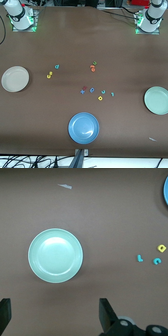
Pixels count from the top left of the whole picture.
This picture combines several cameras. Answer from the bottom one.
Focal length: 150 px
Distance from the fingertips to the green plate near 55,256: 0.400m.
